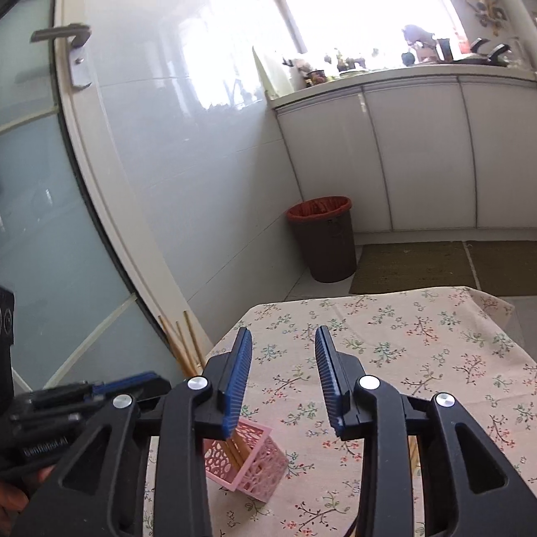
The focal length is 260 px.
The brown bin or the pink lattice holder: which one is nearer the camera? The pink lattice holder.
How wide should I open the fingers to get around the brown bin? 216 millimetres.
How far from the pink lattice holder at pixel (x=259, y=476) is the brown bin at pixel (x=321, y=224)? 805 millimetres.
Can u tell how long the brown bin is 368 millimetres.
